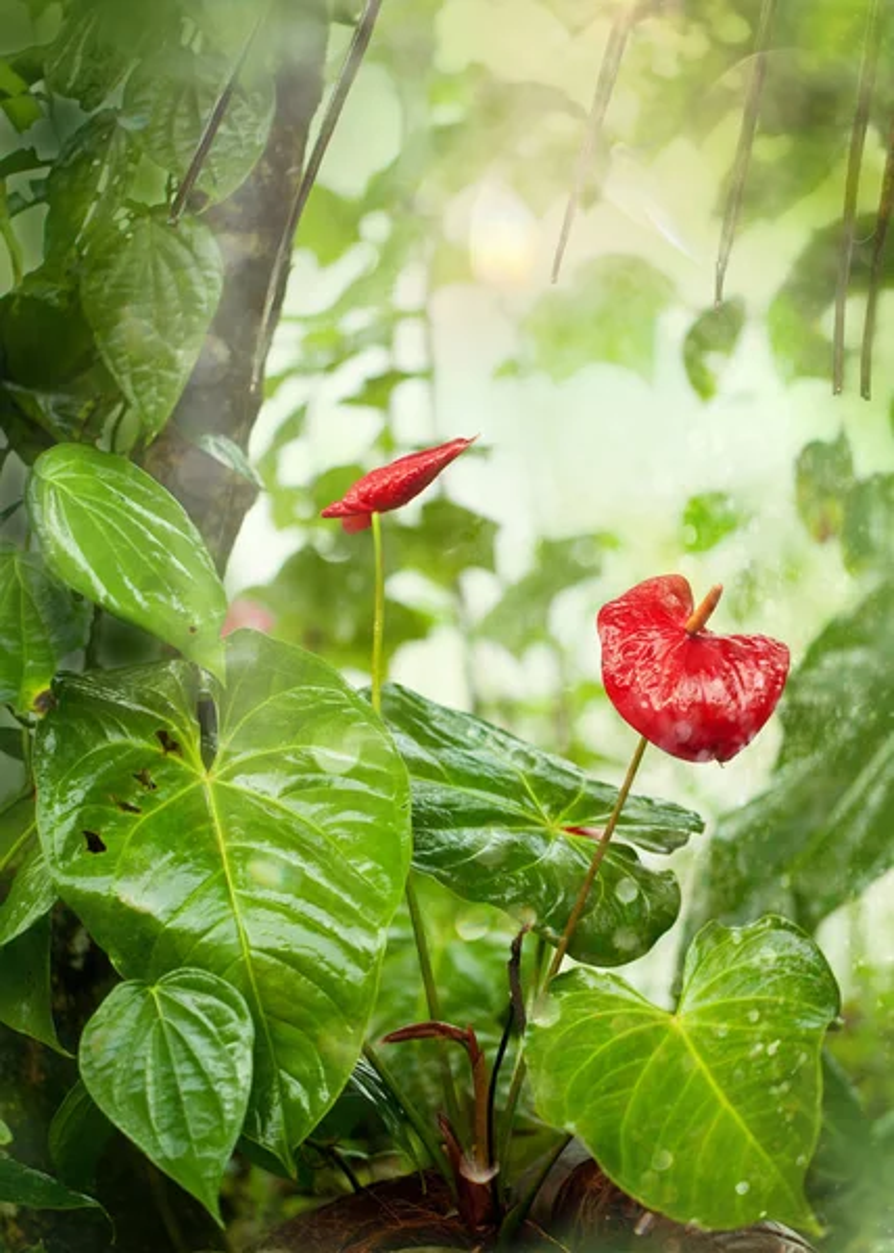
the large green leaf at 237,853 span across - 22.3 centimetres
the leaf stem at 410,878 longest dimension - 33.0 centimetres
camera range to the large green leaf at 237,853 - 95.7 centimetres
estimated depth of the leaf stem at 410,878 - 109.4 centimetres
